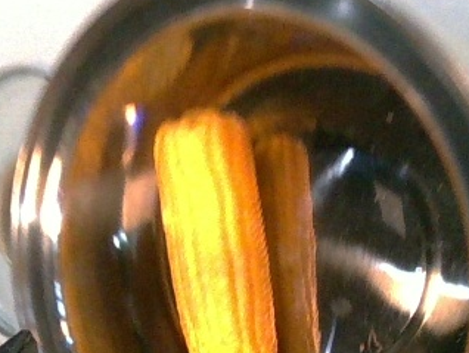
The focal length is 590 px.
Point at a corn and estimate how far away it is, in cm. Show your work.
Pixel: (210, 203)
Endpoints: (171, 276), (268, 261)
Size in the image = sqrt((268 - 171)^2 + (276 - 261)^2) = 98 px
True size ≈ 4.2 cm
Depth = focal length * true size / size in the image = 590 * 4.2 / 98 = 25.3 cm
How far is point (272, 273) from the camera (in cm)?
28.2
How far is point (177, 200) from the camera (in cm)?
24.3
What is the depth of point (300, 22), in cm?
20.9
